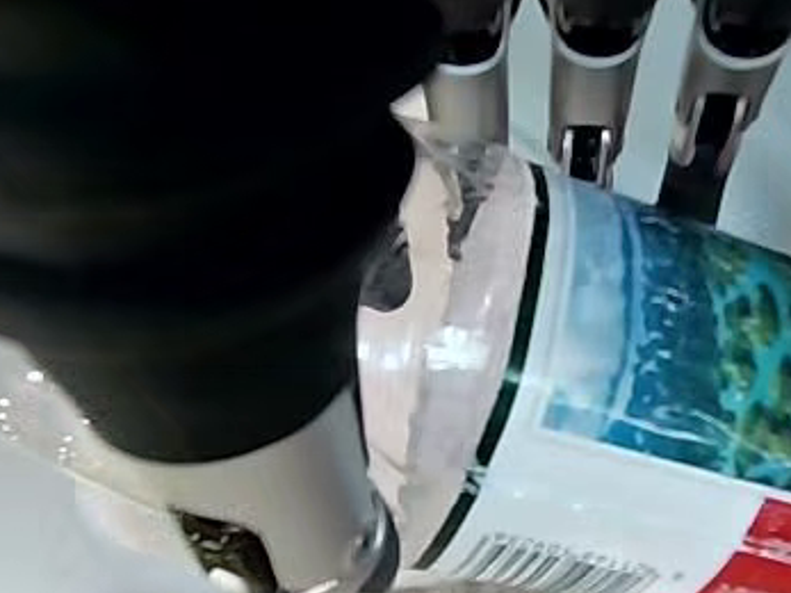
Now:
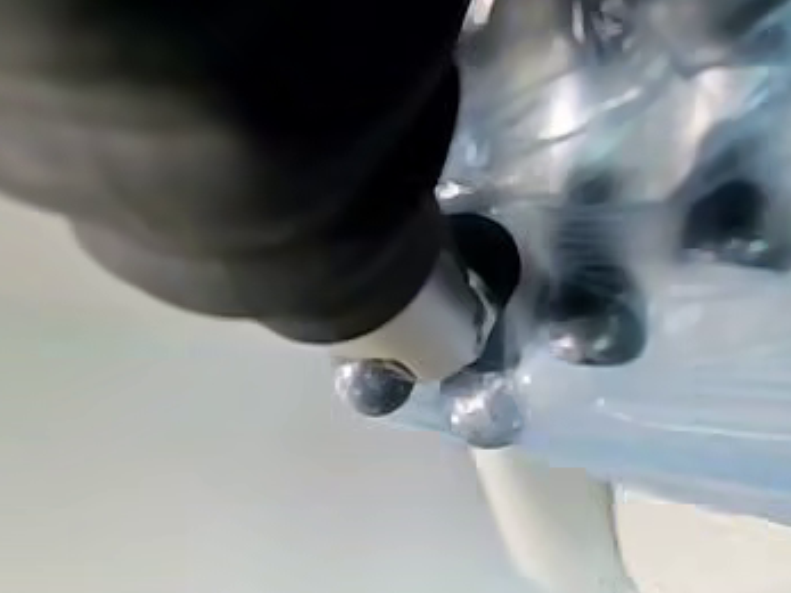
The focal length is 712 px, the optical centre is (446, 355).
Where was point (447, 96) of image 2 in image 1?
on the gripper
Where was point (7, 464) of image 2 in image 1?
out of view
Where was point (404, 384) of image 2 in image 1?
on the gripper
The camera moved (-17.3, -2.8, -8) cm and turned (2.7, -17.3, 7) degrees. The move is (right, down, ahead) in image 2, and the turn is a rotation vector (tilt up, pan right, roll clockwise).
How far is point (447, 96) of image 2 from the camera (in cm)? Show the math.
Match in image 1: it moves with the camera, so can't triangulate
Estimated depth ≈ 6.0 cm
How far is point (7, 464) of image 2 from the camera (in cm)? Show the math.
Match in image 1: out of view, so can't triangulate
Estimated depth ≈ 143.3 cm
